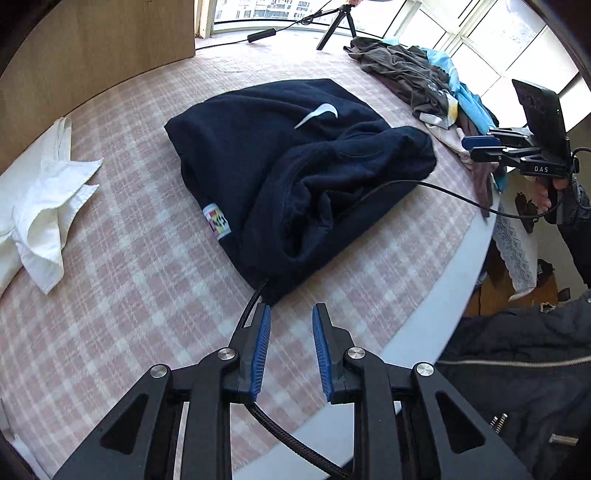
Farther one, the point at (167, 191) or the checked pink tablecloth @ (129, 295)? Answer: The point at (167, 191) is further.
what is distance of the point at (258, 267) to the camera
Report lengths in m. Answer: Somewhere near 0.154 m.
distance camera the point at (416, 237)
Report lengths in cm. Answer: I'd estimate 22.0 cm.
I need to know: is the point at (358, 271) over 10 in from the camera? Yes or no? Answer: no
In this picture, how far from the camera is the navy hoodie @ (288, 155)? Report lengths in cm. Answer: That's 17.3 cm.
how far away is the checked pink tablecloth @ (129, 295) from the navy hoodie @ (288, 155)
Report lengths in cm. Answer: The distance is about 16.5 cm.
